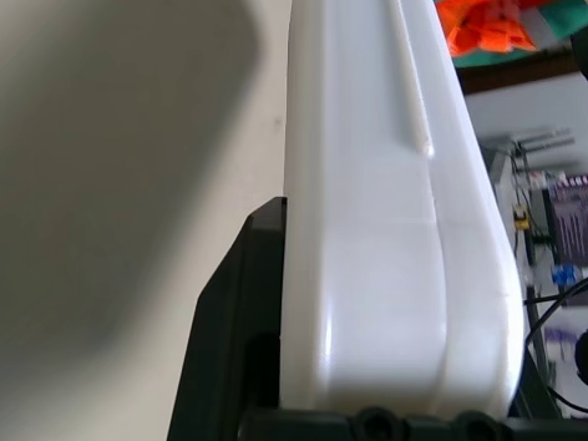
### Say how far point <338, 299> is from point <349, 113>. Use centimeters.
4

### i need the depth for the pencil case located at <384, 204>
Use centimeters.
8

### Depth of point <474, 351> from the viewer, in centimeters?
7

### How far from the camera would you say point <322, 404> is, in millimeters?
68

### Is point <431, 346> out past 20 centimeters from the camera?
Nope.

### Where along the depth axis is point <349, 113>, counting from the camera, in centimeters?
9

